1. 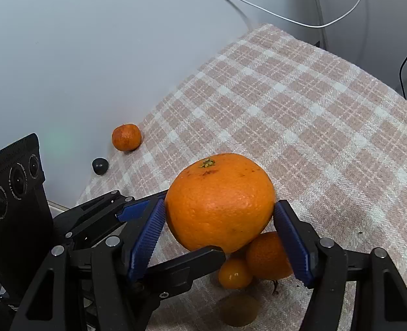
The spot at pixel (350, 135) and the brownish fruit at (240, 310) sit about 15 cm from each other.
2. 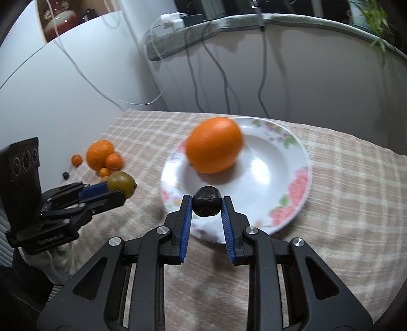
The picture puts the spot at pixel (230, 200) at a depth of 11 cm.
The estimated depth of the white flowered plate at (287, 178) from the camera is 16 cm.
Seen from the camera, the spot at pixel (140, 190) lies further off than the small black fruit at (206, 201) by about 12 cm.
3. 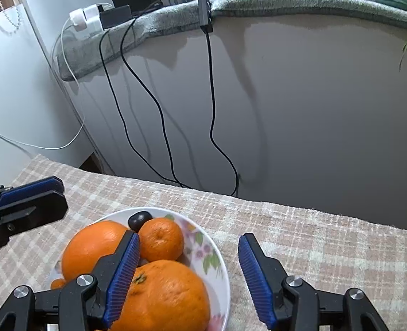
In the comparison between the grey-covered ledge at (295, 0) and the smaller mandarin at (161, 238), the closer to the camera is the smaller mandarin.
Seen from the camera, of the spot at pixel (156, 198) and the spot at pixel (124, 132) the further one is the spot at pixel (124, 132).
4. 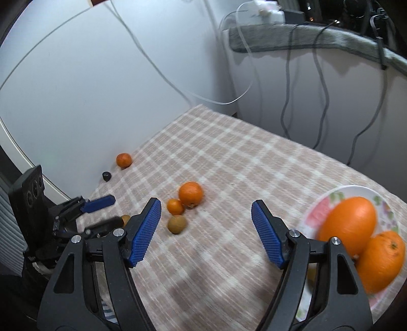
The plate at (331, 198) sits 14 cm from the camera.
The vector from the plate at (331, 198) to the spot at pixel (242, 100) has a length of 46 cm.
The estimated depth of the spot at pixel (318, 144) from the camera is 38 cm.
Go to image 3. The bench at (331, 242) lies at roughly 18 cm from the camera.
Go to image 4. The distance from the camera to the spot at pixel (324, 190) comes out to 17 cm.
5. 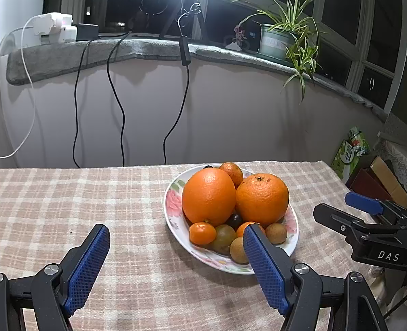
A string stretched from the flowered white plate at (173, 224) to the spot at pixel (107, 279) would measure 9 cm.
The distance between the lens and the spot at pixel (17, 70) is 28 cm.
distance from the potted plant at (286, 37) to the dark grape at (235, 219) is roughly 54 cm
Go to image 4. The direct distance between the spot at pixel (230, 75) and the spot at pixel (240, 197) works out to 43 cm.
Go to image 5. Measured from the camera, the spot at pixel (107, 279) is 17 cm away.
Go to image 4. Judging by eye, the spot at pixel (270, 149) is 25 cm from the camera.
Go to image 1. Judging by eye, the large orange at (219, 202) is 10 cm from the camera.
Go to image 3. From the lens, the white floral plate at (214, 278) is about 15 cm away.
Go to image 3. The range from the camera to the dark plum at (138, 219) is 19 cm.
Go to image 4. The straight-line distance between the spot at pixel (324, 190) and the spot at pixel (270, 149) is 12 cm.
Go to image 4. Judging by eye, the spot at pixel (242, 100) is 52 cm from the camera.
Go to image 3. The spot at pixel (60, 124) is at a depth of 52 cm.
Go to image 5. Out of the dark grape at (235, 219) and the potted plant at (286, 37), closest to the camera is the dark grape.
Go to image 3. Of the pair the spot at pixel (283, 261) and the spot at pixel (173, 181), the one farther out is the spot at pixel (173, 181).
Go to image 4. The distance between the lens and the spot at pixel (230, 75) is 48 cm.
